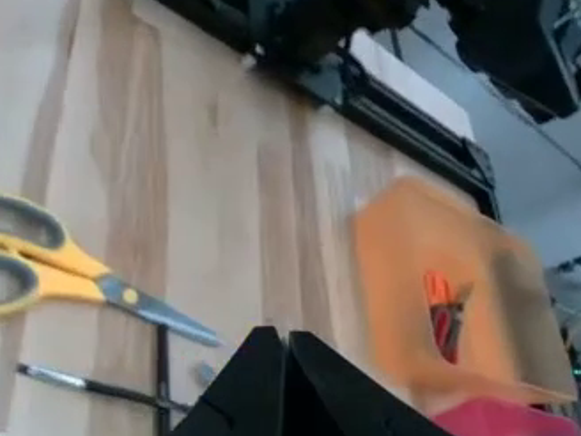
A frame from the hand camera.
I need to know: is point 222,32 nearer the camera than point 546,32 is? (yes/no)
No
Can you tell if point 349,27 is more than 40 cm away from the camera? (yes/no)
Yes
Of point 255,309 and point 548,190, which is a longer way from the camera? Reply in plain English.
Point 548,190 is further away.
